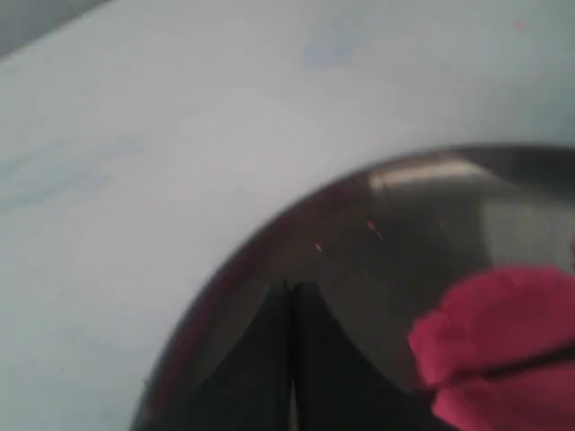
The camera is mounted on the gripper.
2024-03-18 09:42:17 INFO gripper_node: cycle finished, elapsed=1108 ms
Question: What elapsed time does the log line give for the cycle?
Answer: The log line gives an elapsed time of 1108 ms.

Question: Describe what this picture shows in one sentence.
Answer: A blurry close-up shows a dark, shiny round dish on a pale surface, with something pinkish-red at the right and a dark pointed shape at the bottom.

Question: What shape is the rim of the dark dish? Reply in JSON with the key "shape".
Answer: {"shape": "round"}

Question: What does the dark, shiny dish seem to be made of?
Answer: It seems to be made of metal.

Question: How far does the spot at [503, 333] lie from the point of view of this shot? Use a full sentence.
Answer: In this image, the depth of the spot at [503, 333] is roughly 6.5 in.

